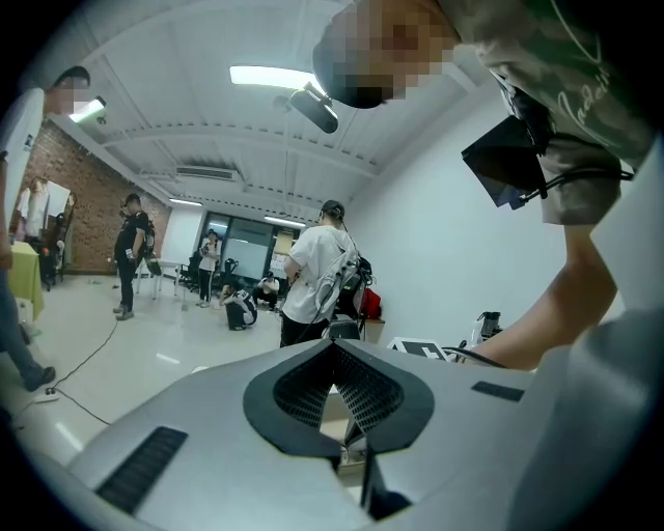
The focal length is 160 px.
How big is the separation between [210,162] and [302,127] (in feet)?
6.80

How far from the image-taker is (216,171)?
225.1 cm

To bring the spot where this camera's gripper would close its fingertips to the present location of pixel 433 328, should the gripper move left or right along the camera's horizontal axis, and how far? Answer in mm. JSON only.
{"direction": "right", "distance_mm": 702}

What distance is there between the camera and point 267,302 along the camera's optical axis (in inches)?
147.53

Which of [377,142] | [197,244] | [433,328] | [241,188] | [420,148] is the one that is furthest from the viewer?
[197,244]

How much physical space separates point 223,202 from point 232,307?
10.030ft

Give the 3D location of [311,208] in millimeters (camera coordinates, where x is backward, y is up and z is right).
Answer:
(-3691, 1396, -487)

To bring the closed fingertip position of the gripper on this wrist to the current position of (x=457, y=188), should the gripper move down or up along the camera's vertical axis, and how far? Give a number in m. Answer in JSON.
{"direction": "up", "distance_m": 0.623}

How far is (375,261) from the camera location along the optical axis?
6.146 ft

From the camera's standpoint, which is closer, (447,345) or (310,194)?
(447,345)

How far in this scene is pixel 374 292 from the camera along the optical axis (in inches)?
63.89

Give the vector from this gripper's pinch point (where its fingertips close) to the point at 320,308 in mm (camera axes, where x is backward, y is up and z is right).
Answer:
(-722, -179, -71)

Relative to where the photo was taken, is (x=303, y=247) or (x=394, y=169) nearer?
(x=303, y=247)

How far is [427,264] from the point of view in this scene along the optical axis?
3.632 feet

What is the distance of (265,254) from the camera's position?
3.91 meters

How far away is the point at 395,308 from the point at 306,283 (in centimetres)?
92.6

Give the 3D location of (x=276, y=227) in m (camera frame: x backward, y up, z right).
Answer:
(-3.788, 0.970, -1.397)

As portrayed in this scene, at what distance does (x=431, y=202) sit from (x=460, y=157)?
44.0 centimetres

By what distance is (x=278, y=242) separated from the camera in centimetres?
379.8

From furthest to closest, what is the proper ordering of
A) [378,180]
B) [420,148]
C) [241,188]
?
[241,188]
[378,180]
[420,148]

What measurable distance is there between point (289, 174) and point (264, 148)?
724 mm

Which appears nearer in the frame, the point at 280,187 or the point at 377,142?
the point at 377,142

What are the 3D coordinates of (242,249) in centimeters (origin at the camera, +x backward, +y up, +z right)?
(-377.9, 43.2, -234.4)

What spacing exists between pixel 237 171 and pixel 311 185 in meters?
1.47

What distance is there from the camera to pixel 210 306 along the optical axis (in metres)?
2.73

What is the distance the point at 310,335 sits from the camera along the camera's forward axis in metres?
0.87

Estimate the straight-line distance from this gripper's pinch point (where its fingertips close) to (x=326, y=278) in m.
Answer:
0.73
